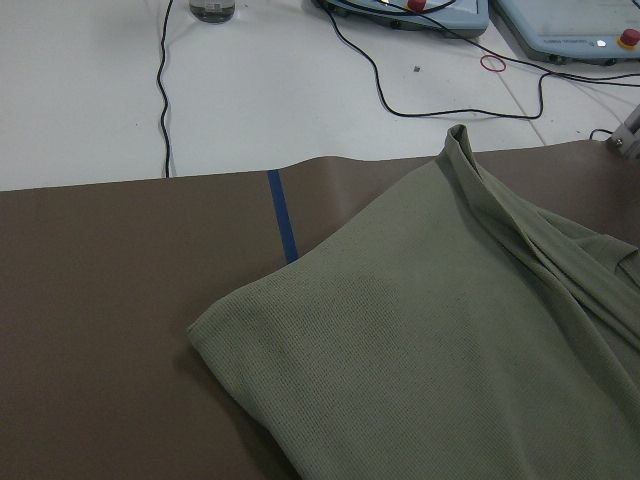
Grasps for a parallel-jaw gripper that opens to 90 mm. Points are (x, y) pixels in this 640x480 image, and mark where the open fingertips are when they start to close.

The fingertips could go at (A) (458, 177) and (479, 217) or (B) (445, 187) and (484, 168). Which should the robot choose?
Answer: B

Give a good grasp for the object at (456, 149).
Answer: [[443, 196], [491, 171]]

